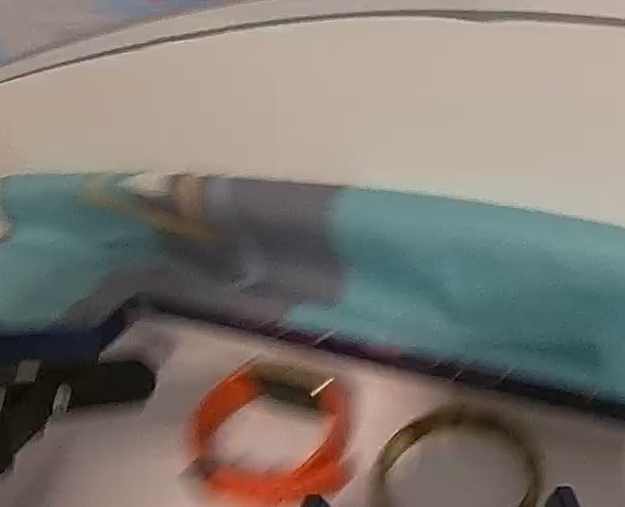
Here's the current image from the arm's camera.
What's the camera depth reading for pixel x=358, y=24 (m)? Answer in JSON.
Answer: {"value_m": 0.273}
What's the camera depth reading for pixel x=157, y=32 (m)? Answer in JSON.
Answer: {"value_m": 0.352}
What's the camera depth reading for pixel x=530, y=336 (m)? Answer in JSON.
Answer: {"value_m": 0.271}
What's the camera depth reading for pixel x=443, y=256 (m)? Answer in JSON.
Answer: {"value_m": 0.286}
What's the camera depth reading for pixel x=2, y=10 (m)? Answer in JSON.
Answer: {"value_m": 0.442}
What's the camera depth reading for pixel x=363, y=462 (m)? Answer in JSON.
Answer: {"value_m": 0.217}
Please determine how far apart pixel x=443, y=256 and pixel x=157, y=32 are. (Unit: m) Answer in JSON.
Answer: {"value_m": 0.229}
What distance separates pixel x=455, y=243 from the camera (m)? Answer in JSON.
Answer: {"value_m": 0.280}
